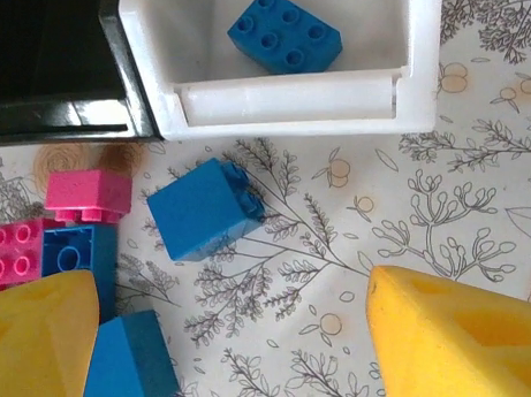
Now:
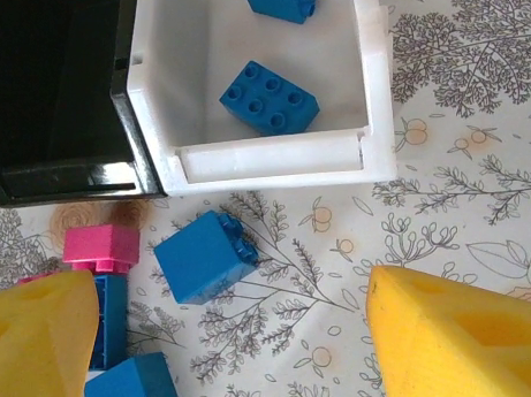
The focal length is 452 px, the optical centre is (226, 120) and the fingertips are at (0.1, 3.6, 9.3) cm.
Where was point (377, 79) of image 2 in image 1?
[425, 9]
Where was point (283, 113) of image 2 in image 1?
[302, 49]
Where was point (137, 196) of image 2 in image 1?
[130, 139]
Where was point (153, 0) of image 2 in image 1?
out of view
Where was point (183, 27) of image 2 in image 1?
out of view
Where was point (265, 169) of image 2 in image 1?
[278, 113]
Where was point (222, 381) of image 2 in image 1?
[218, 344]
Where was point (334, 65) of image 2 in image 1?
out of view
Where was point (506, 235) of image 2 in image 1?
out of view
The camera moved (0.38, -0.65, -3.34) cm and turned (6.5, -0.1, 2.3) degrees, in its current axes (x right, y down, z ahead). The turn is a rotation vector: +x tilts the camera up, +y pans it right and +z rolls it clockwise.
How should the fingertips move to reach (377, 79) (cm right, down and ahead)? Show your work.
Same point in image 1: (425, 9)
Lens distortion: small
With the camera's turn undone = (425, 9) rotated by (-6.5, 0.1, -2.3) degrees = (418, 54)
Parallax in x = 418 - 377 = 41 px
Pixels from centre = 418 - 226 = 192 px
Depth = (focal length * move right - pixels from centre * move ahead) / parallax = (452 * 0.38 - 192 * (-3.34)) / 41 = (171.76 - (-641.28)) / 41 = 813.04 / 41 = 19.8 cm
Right of the camera = (x - centre x) * depth / focal length = (377 - 226) * 19.8 / 452 = 6.6 cm
Down from the camera = (y - centre y) * depth / focal length = (79 - 120) * 19.8 / 452 = -1.8 cm
Offset = (right, down, depth) - fingertips = (6.6, -1.8, 19.8) - (0.1, 3.6, 9.3) = (6.5, -5.4, 10.5) cm
If I closed now, would that point be between the fingertips? no
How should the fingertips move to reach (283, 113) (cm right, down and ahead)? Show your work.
Same point in image 1: (302, 49)
Lens distortion: small
With the camera's turn undone = (302, 49) rotated by (-6.5, 0.1, -2.3) degrees = (300, 98)
Parallax in x = 300 - 283 = 17 px
Pixels from centre = 300 - 226 = 74 px
Depth = (focal length * move right - pixels from centre * move ahead) / parallax = (452 * 0.38 - 74 * (-3.34)) / 17 = (171.76 - (-247.16)) / 17 = 418.92 / 17 = 24.6 cm
Right of the camera = (x - centre x) * depth / focal length = (283 - 226) * 24.6 / 452 = 3.1 cm
Down from the camera = (y - centre y) * depth / focal length = (113 - 120) * 24.6 / 452 = -0.4 cm
Offset = (right, down, depth) - fingertips = (3.1, -0.4, 24.6) - (0.1, 3.6, 9.3) = (3.0, -4.0, 15.3) cm
If I closed now, would that point be between the fingertips? no
